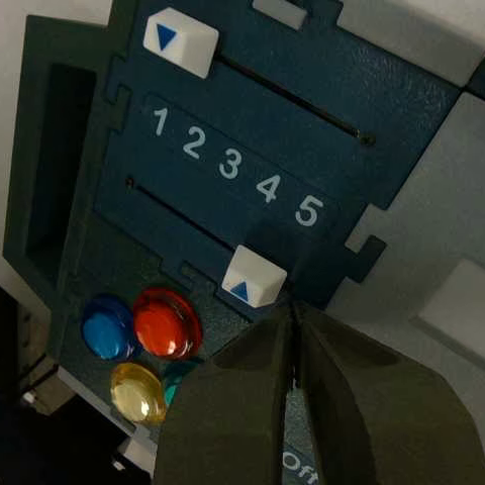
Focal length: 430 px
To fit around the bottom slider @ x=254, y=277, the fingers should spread 0.019 metres.
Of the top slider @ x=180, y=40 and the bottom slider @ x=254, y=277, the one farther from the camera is the bottom slider.
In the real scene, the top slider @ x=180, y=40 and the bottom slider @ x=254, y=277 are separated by 0.073 metres, point to point.
